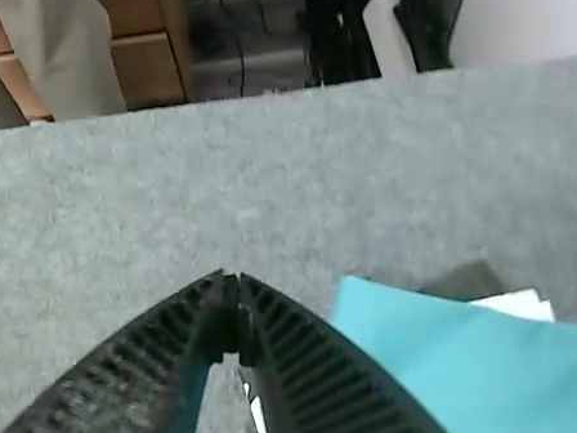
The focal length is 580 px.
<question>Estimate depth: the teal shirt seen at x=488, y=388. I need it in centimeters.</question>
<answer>It's about 31.1 cm away.</answer>
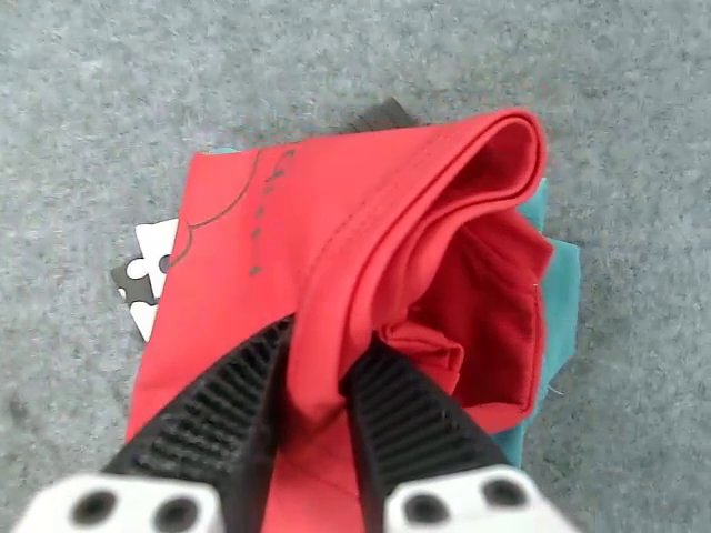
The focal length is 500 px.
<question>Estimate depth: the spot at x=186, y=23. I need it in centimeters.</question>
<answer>It's about 28.2 cm away.</answer>
